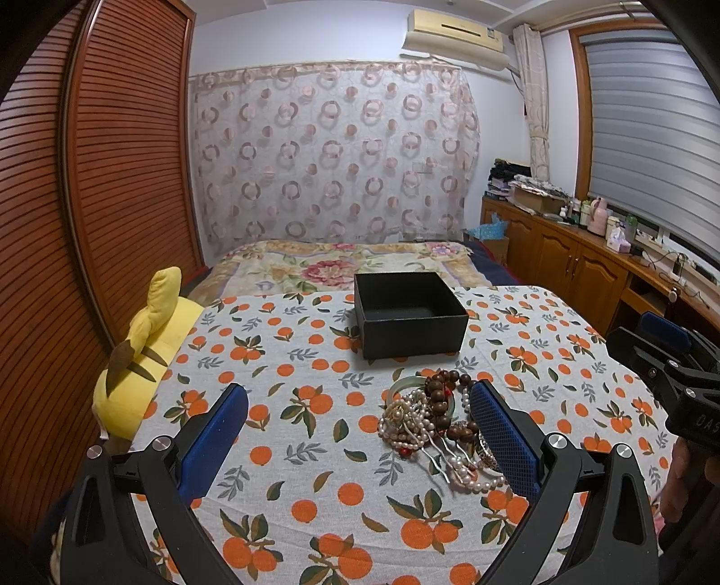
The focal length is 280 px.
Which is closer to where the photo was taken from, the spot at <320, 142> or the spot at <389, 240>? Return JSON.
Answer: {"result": "spot at <320, 142>"}
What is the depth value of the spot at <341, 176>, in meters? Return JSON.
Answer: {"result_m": 1.97}
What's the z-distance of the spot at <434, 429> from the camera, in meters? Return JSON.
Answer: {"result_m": 0.23}
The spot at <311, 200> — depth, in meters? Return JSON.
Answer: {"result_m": 2.03}
